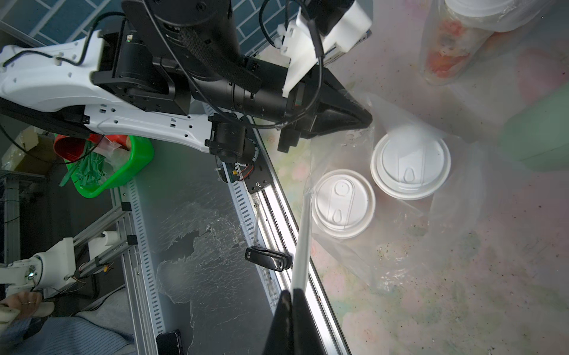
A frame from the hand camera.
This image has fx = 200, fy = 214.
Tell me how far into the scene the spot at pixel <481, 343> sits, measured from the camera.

13.3 inches

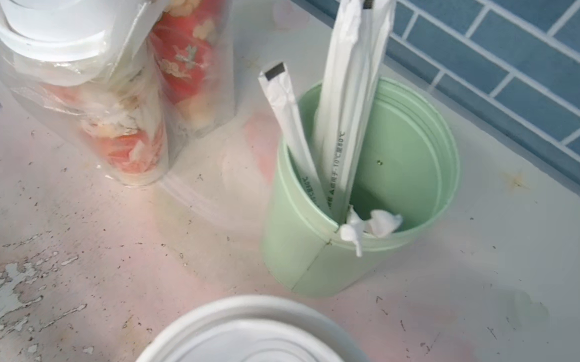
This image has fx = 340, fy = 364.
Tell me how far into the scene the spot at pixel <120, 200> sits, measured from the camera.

13.0 inches

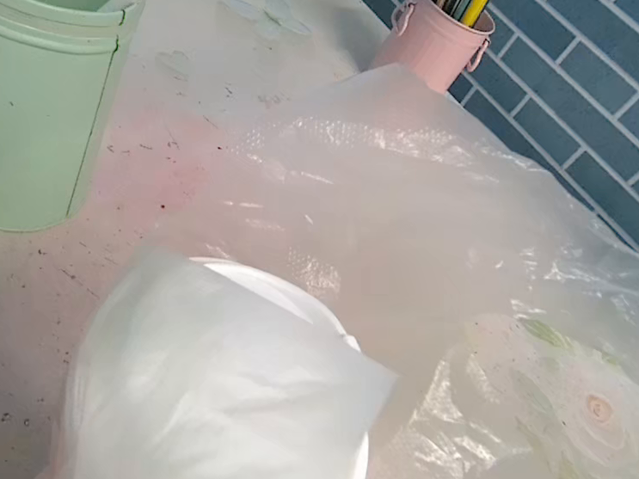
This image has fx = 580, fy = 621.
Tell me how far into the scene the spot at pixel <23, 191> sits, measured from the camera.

13.1 inches

